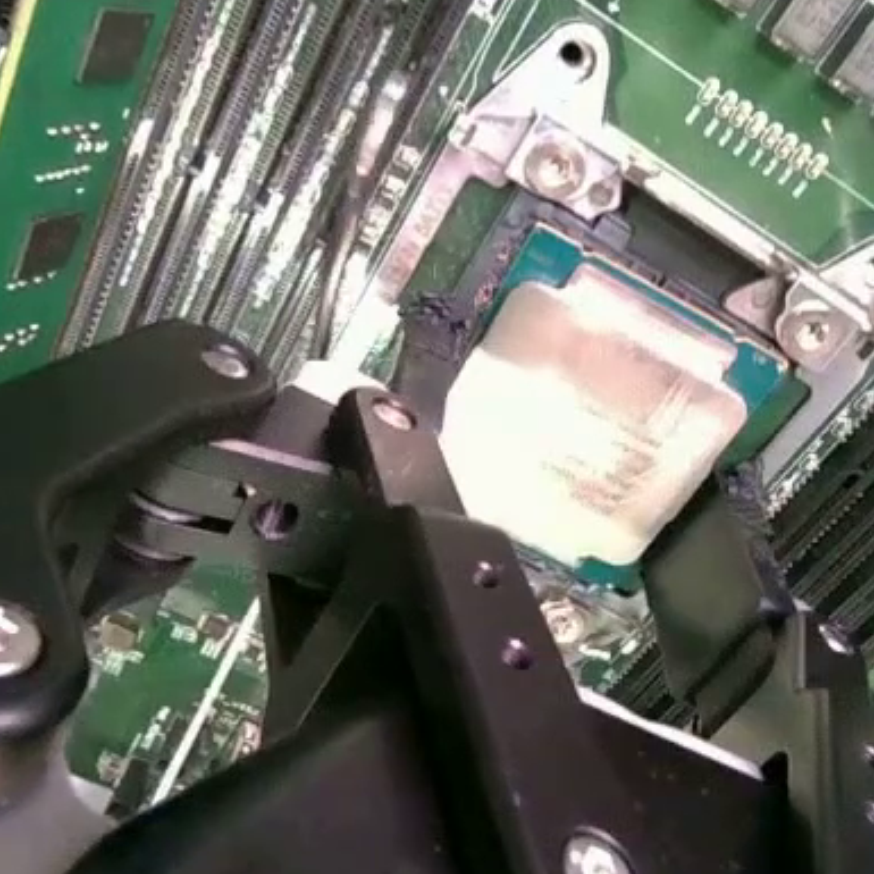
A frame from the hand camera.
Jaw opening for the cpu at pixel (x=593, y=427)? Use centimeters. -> 4.0cm
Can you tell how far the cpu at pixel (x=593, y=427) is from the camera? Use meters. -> 0.138m
